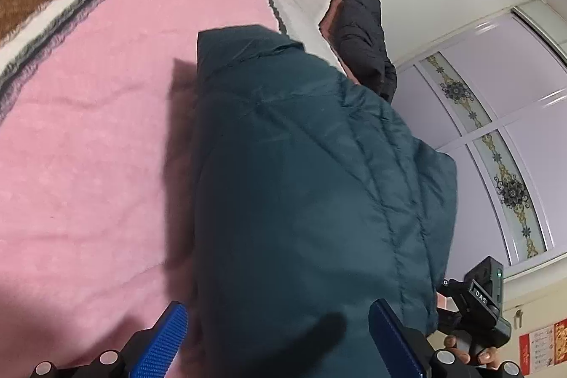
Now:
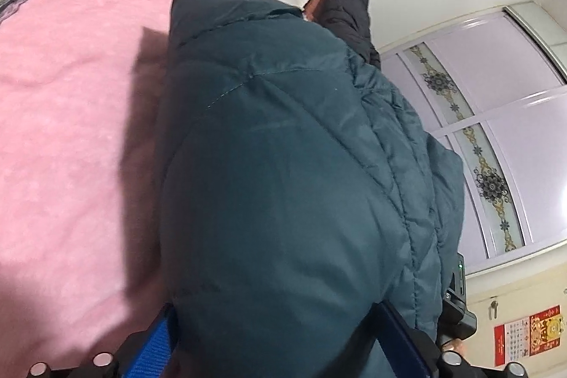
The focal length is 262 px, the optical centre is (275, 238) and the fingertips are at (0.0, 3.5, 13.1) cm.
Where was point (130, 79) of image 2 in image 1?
[167, 103]
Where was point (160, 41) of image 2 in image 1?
[189, 70]
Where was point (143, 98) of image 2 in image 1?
[178, 119]
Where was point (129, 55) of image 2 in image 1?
[165, 83]
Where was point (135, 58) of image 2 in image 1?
[170, 86]
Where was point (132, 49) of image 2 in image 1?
[166, 78]
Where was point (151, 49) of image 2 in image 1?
[182, 78]
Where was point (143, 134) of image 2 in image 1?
[180, 147]
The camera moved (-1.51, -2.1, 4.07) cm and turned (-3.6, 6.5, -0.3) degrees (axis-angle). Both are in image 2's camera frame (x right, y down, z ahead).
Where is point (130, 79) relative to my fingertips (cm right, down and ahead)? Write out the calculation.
Match in image 1: (167, 103)
Lens distortion: too large to triangulate
Depth ≈ 14.2 cm
Right of the camera ≈ -10.6 cm
Down from the camera ≈ -11.5 cm
From the fingertips = (right, down, depth) - fingertips = (-10.6, -11.5, 14.2) - (0.0, 3.5, 13.1) = (-10.6, -15.0, 1.1) cm
Between the fingers? no
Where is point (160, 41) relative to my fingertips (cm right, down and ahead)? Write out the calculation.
Match in image 1: (189, 70)
Lens distortion: too large to triangulate
Depth ≈ 17.0 cm
Right of the camera ≈ -10.5 cm
Down from the camera ≈ -17.9 cm
From the fingertips = (right, down, depth) - fingertips = (-10.5, -17.9, 17.0) - (0.0, 3.5, 13.1) = (-10.5, -21.4, 3.9) cm
Between the fingers? no
